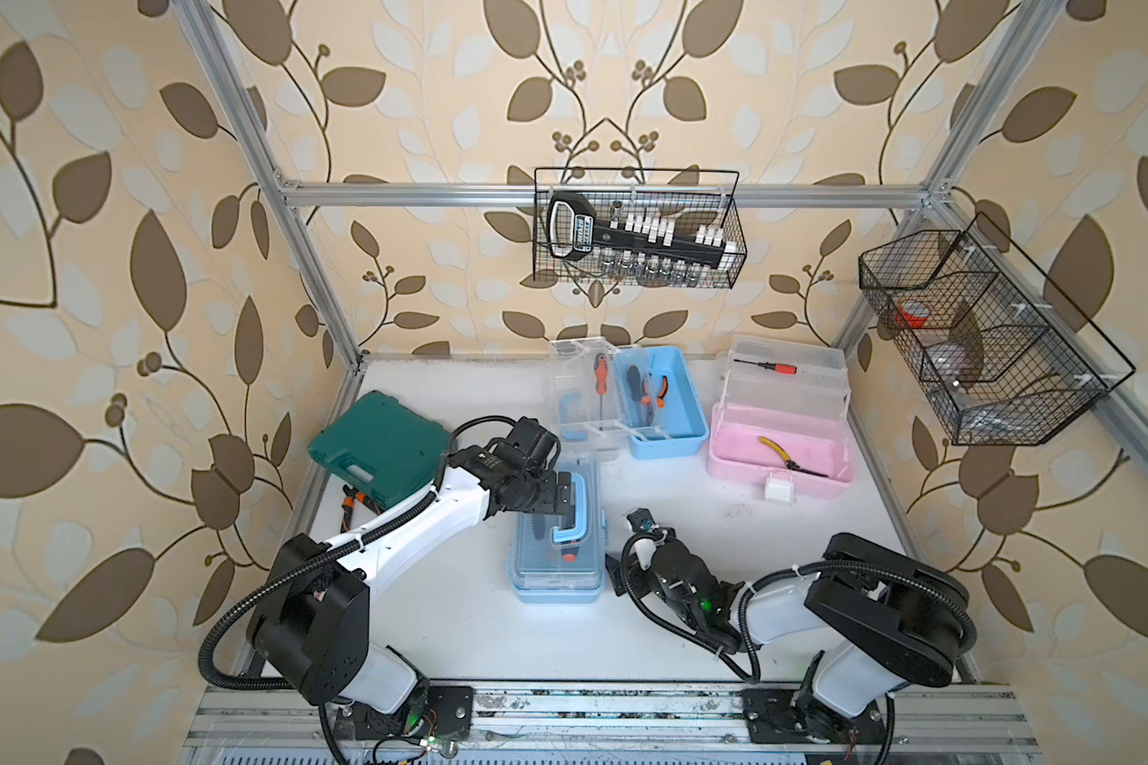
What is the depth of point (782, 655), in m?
0.82
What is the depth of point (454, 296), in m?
1.13
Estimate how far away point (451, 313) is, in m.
1.17
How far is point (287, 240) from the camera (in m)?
0.99
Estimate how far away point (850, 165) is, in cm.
91.0
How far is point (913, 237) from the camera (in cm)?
83.2
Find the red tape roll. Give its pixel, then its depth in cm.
(914, 313), 82.0 cm
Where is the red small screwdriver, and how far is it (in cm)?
(788, 369), 104.2 cm
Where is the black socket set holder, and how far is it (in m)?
(575, 233), 0.880 m
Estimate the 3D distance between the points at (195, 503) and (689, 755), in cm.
80.6
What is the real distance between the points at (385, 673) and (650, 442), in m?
0.61
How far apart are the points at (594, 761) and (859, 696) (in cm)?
36.7
